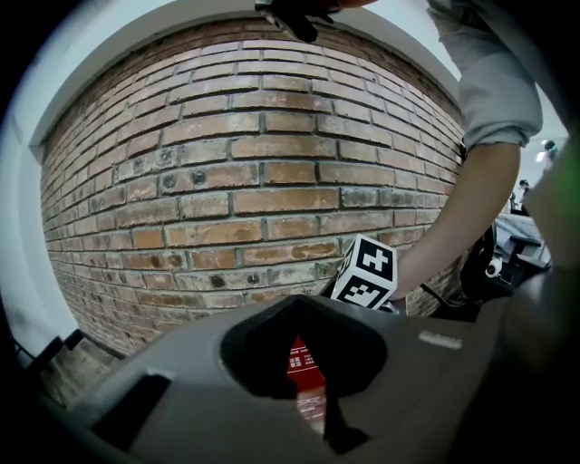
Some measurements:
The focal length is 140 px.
Query: Please give distance of the point at (241, 225) from the point at (285, 135). Use cm. Digits only.
Result: 21.6
Query: What distance is the point at (285, 135) from the camera at? Use cm. Digits only.
Result: 26.1
Query: Range to the point at (293, 119)? Use cm. Digits only.
Result: 25.6
